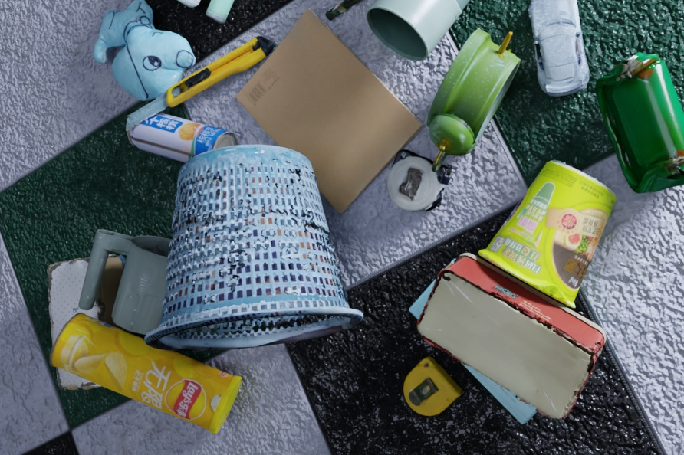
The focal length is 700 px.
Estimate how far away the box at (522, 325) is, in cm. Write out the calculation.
Edges: (430, 289), (588, 379)
Actual size across the line of sight ≈ 17.5 cm
Apparent size = √((588 - 430)² + (379 - 289)²) = 182 px
Depth = focal length × actual size / apparent size = 700 × 17.5 / 182 = 67.3 cm
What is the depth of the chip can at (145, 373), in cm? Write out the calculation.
Edges: (58, 335), (231, 407)
Actual size across the line of sight ≈ 22.5 cm
Apparent size = √((231 - 58)² + (407 - 335)²) = 187 px
Depth = focal length × actual size / apparent size = 700 × 22.5 / 187 = 84.2 cm
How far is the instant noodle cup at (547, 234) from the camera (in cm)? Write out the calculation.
Edges: (587, 174), (526, 283)
Actual size across the line of sight ≈ 12.8 cm
Apparent size = √((587 - 526)² + (283 - 174)²) = 125 px
Depth = focal length × actual size / apparent size = 700 × 12.8 / 125 = 71.7 cm
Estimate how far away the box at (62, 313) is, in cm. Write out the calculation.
Edges: (83, 258), (89, 390)
Actual size across the line of sight ≈ 17.3 cm
Apparent size = √((89 - 83)² + (390 - 258)²) = 132 px
Depth = focal length × actual size / apparent size = 700 × 17.3 / 132 = 91.7 cm
